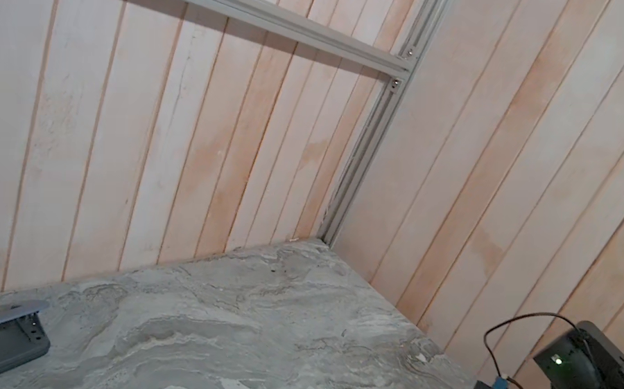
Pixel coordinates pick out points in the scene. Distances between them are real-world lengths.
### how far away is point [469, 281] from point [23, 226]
0.692m.

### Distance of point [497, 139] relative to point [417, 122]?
0.153m.

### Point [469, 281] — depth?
0.839m.

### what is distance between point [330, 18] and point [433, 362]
0.539m.

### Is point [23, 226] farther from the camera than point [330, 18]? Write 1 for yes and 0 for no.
0

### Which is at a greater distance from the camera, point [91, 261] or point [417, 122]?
Point [417, 122].

